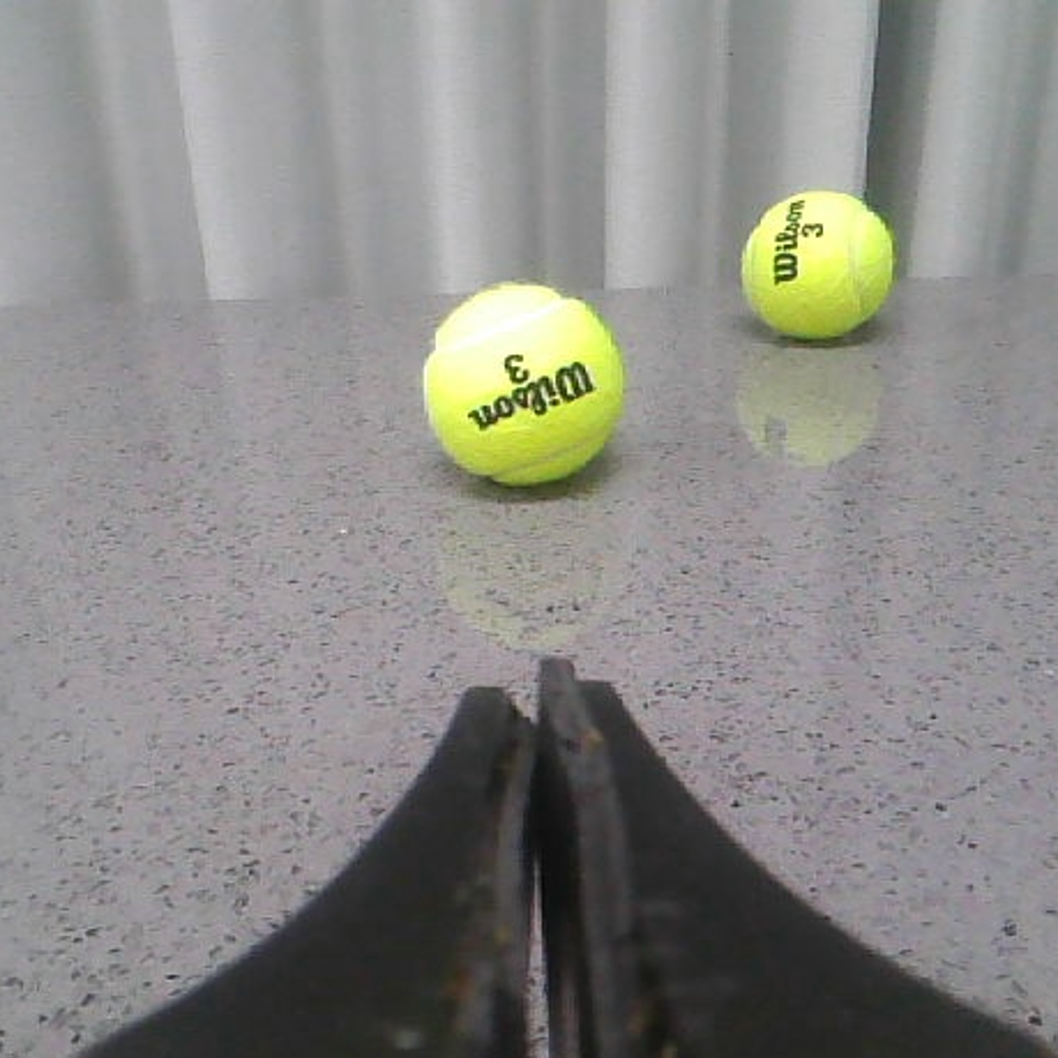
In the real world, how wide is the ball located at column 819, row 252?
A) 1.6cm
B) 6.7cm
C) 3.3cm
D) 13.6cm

B) 6.7cm

